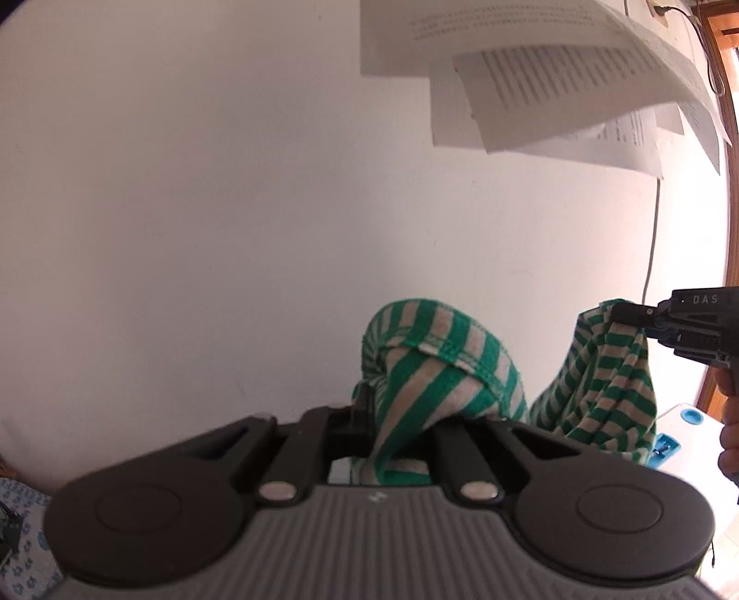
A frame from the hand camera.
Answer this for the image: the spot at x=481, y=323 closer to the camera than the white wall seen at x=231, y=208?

No

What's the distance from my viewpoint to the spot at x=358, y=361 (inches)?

21.5

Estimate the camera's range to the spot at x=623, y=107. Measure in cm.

17.2

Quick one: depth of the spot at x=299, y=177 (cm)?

45.7

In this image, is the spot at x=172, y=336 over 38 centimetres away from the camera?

Yes

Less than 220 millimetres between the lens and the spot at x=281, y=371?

No

